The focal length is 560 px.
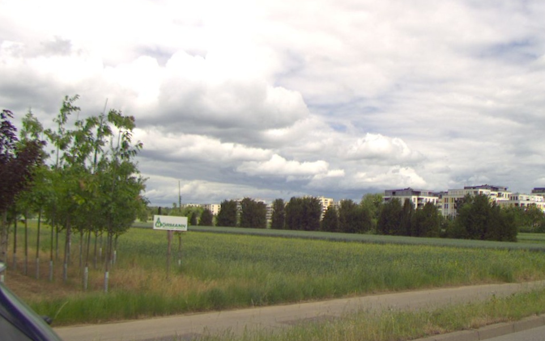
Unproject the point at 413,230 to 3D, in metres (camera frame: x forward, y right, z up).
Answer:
(69.80, 17.73, -7.22)

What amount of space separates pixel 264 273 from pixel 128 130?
5.75 m

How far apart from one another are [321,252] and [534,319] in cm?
2099

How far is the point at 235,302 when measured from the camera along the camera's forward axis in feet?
46.8

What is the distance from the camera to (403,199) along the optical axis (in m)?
73.1

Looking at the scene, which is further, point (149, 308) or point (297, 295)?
point (297, 295)

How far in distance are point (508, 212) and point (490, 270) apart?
135 ft

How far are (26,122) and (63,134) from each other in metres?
3.96

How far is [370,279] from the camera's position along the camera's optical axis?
18003mm

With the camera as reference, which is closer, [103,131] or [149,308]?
[149,308]

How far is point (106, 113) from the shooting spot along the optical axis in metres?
17.8

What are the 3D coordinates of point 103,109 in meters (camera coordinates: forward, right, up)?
(17.55, -5.15, 1.75)

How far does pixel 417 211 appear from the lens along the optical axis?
230 ft

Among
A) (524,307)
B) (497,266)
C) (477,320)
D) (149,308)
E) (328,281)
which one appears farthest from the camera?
(497,266)

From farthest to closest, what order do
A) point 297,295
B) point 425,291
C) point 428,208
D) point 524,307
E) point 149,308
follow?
point 428,208 > point 425,291 > point 297,295 > point 149,308 > point 524,307

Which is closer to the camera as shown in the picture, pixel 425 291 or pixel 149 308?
pixel 149 308

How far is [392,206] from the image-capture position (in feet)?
238

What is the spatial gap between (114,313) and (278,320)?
11.8 ft

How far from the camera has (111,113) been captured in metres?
17.7

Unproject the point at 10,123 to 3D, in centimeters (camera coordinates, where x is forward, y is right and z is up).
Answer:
(1530, -696, 117)

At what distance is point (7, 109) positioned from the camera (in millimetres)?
15053

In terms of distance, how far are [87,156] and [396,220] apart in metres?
57.6

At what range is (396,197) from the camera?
73.0 metres
